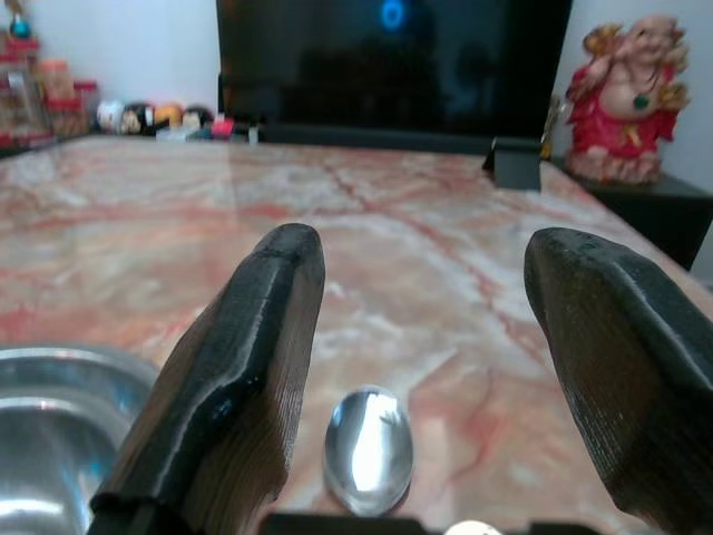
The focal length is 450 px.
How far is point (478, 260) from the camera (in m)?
0.430
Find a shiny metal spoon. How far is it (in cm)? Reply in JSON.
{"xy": [362, 485], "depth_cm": 19.5}
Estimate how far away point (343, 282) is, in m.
0.375
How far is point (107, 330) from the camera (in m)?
0.294
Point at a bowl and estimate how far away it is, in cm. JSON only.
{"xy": [72, 401], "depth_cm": 17.6}
